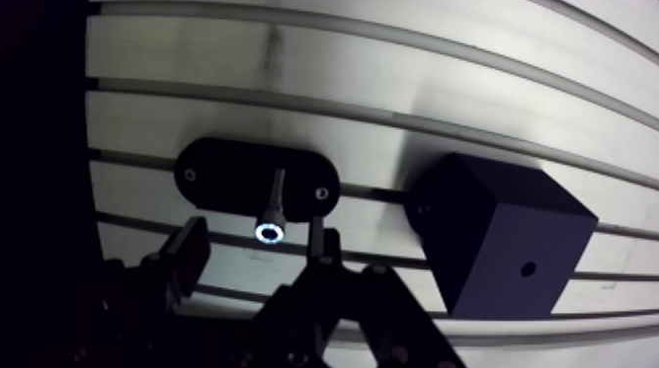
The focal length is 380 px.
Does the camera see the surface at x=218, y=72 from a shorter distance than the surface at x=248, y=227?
yes
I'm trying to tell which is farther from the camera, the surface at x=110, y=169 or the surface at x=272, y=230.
surface at x=110, y=169
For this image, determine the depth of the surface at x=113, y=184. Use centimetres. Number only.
23.5
